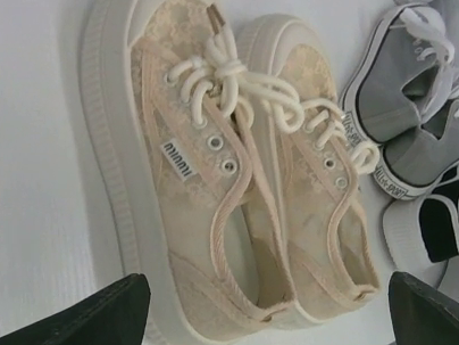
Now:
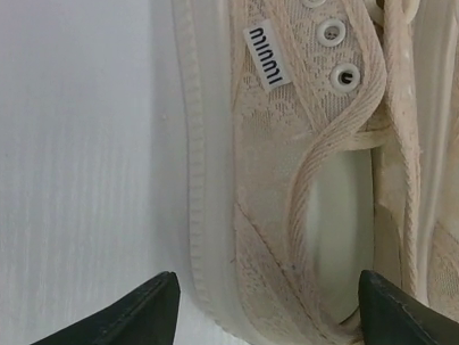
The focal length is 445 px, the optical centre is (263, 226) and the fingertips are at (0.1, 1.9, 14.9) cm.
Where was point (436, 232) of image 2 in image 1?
[289, 248]
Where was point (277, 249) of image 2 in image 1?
[210, 272]
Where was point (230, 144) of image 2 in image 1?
[159, 216]
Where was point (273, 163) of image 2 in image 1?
[196, 222]
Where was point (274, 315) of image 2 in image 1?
[214, 316]
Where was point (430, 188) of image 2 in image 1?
[280, 221]
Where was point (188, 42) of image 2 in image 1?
[108, 154]
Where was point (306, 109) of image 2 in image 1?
[210, 188]
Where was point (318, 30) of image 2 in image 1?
[207, 142]
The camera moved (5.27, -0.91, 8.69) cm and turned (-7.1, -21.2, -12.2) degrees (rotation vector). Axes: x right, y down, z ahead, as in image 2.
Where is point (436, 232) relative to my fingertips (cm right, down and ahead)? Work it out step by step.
Match in image 1: (289, 248)
Lens distortion: small
With the camera's turn undone = (289, 248) rotated by (7.1, 21.2, 12.2) degrees = (465, 216)
Disparity in x = 465 - 436 = 29 px
Pixels from centre = 465 - 263 = 202 px
Depth = (focal length * move right - pixels from centre * move ahead) / disparity = (445 * 5.27 - 202 * 8.69) / 29 = (2345.15 - 1755.38) / 29 = 589.77 / 29 = 20.3 cm
Right of the camera = (x - centre x) * depth / focal length = (436 - 263) * 20.3 / 445 = 7.9 cm
Down from the camera = (y - centre y) * depth / focal length = (232 - 226) * 20.3 / 445 = 0.3 cm
From the fingertips = (right, down, depth) - fingertips = (7.9, 0.3, 20.3) - (0.1, 1.9, 14.9) = (7.8, -1.6, 5.4) cm
Between the fingers? no
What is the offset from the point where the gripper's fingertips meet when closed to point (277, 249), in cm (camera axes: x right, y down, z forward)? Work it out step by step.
Match in image 1: (210, 272)
Lens distortion: small
With the camera's turn undone = (210, 272) rotated by (7.1, 21.2, 12.2) degrees = (373, 222)
Disparity in x = 373 - 277 = 96 px
Pixels from centre = 373 - 263 = 110 px
Depth = (focal length * move right - pixels from centre * move ahead) / disparity = (445 * 5.27 - 110 * 8.69) / 96 = (2345.15 - 955.9) / 96 = 1389.25 / 96 = 14.5 cm
Right of the camera = (x - centre x) * depth / focal length = (277 - 263) * 14.5 / 445 = 0.5 cm
Down from the camera = (y - centre y) * depth / focal length = (249 - 226) * 14.5 / 445 = 0.7 cm
From the fingertips = (right, down, depth) - fingertips = (0.5, 0.7, 14.5) - (0.1, 1.9, 14.9) = (0.4, -1.2, -0.4) cm
Between the fingers? maybe
